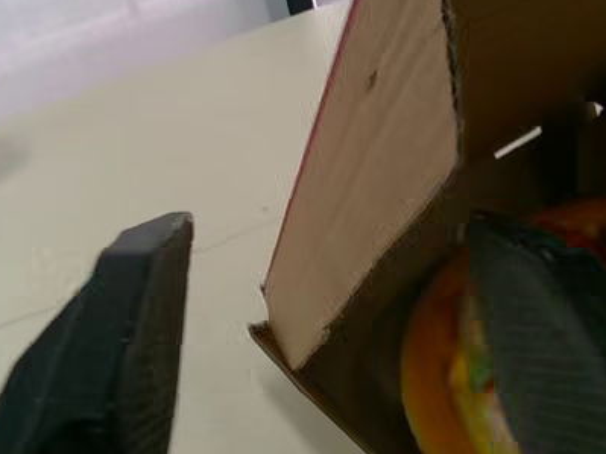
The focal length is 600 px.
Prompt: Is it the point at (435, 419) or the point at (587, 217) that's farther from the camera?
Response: the point at (587, 217)

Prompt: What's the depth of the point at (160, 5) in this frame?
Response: about 86.4 cm

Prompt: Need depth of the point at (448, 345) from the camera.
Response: about 21.5 cm

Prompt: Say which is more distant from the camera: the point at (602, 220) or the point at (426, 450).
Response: the point at (602, 220)

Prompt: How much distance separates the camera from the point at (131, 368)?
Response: about 6.5 cm

